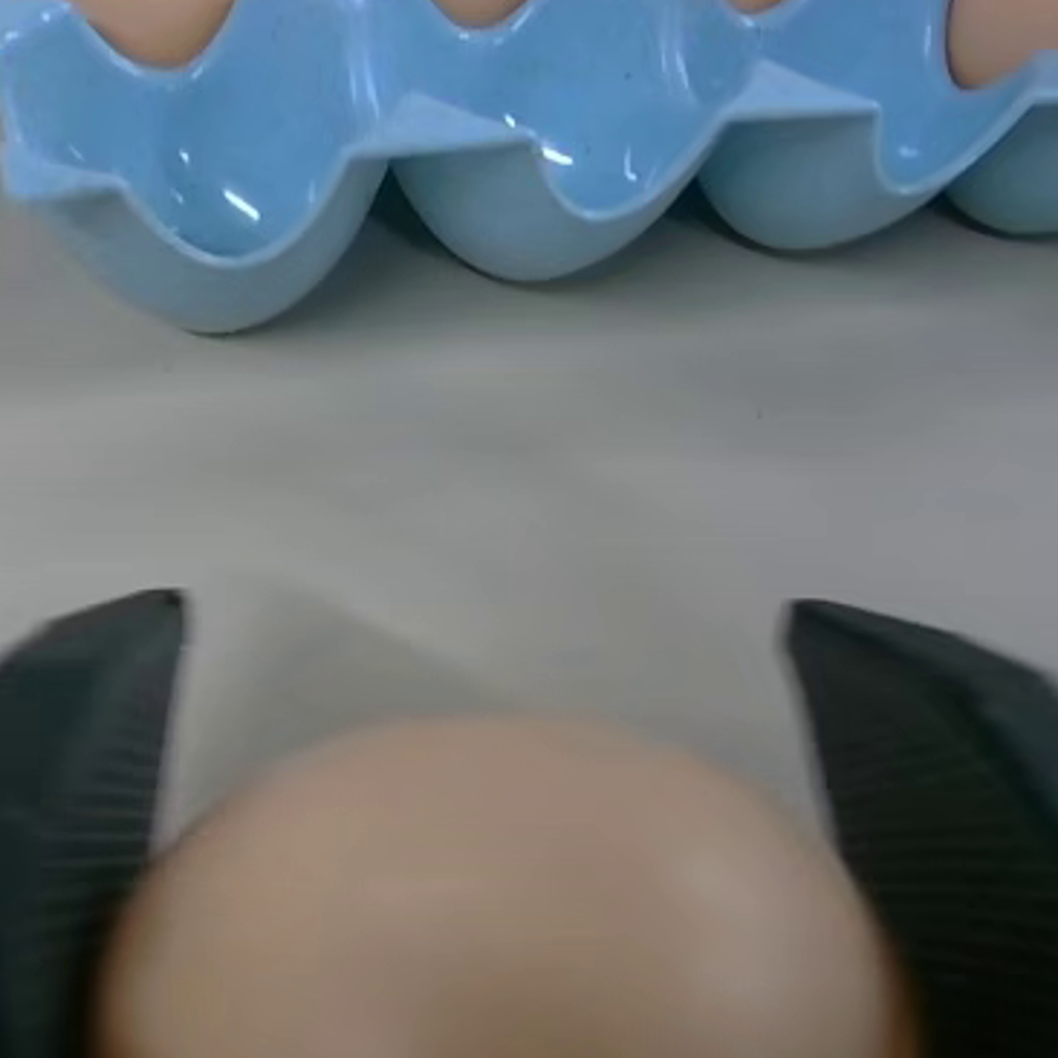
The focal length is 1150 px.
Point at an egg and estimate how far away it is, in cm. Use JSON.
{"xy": [484, 984], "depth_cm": 6.4}
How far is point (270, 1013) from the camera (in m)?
0.064
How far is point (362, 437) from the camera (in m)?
0.145
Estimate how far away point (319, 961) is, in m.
0.065
